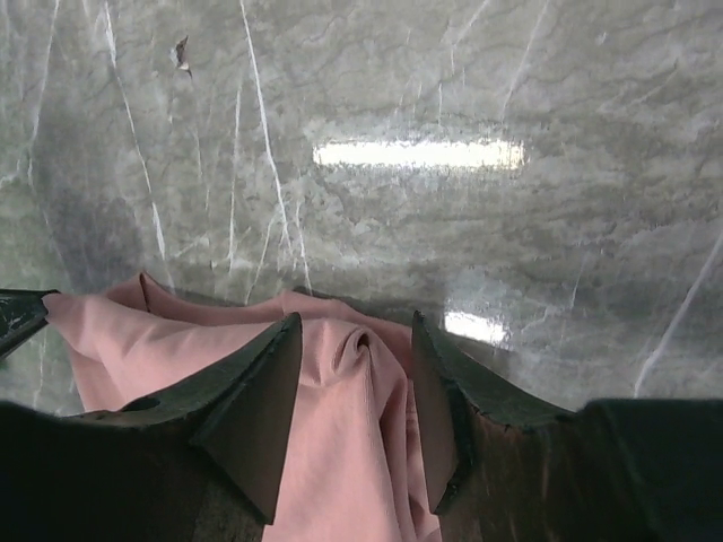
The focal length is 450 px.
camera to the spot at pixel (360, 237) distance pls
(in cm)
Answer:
19.8 centimetres
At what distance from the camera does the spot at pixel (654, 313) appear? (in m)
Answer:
0.148 metres
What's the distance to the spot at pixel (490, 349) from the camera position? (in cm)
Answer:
18.1 centimetres
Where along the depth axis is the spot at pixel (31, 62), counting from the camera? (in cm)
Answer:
28.8 centimetres
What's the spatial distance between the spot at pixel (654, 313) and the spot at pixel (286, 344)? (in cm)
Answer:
12.2 centimetres
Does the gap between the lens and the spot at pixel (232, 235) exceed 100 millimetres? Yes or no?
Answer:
yes
